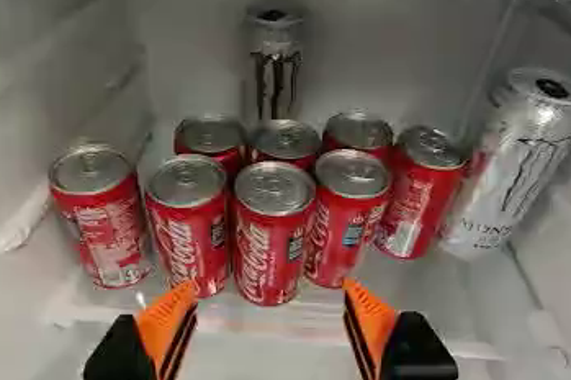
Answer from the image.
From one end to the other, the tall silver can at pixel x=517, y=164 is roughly 14.8 centimetres.
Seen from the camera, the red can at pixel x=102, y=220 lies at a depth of 26.3 centimetres.
